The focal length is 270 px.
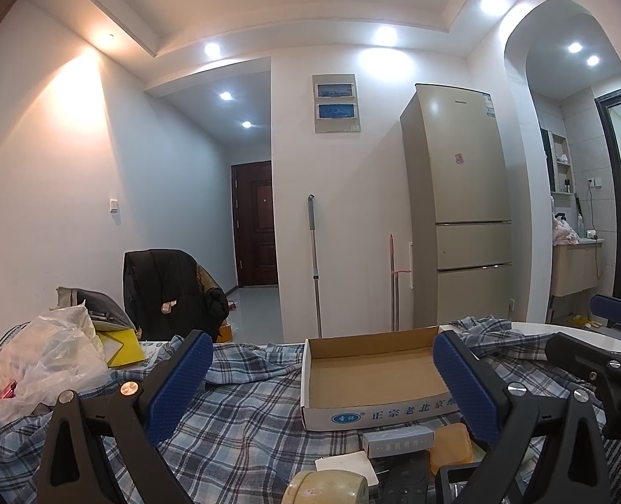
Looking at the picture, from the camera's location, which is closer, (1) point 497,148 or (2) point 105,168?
(1) point 497,148

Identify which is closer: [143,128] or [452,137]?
[452,137]

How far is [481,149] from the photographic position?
3.945 ft

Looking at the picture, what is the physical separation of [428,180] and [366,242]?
62.9 centimetres

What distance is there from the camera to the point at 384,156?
1.732m

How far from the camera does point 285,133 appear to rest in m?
1.774

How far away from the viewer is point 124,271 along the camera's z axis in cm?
131.4

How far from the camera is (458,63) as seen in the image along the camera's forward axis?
1612 mm

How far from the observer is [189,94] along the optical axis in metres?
2.245

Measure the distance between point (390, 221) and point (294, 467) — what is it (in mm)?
1709

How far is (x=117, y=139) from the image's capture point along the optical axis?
1.582 m

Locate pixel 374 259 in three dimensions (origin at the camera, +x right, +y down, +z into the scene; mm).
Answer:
(433, 54, 1781)

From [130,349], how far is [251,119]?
3.446 m

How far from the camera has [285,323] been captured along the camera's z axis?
1860mm

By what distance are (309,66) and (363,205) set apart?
1.203 metres

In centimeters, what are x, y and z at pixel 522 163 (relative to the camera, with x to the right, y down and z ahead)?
(140.8, -60.6, 128.5)

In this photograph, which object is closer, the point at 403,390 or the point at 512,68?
the point at 403,390
